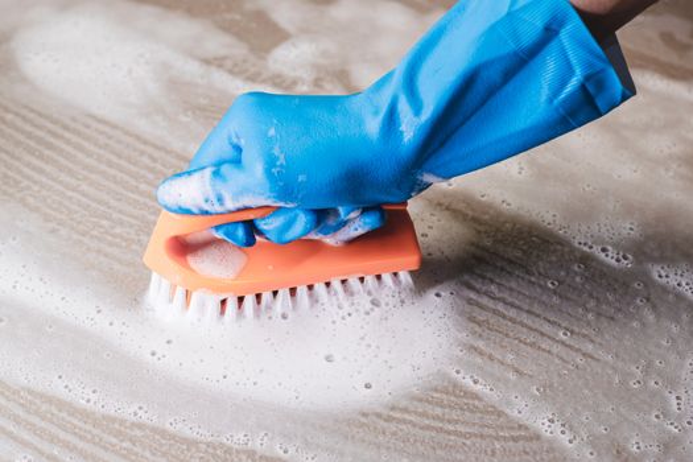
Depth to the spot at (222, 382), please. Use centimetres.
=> Around 73.9 cm
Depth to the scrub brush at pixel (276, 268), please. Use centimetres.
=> Around 73.8 cm
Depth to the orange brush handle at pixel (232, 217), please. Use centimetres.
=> Around 69.8 cm
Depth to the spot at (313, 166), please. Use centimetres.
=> Around 67.4 cm
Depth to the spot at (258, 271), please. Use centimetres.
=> Around 73.8 cm
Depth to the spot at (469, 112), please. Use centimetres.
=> Around 66.1 cm
